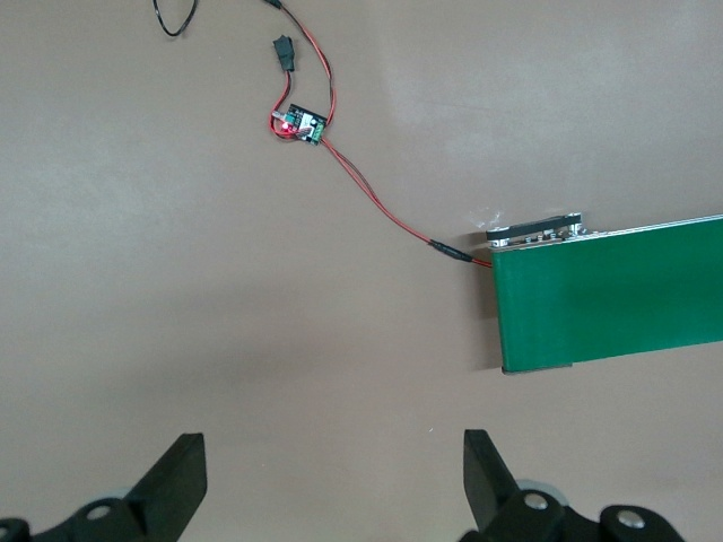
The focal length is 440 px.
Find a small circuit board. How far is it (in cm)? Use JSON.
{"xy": [307, 123], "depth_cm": 53.8}
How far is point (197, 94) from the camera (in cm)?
54.3
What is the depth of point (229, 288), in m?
0.589
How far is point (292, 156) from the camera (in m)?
0.556
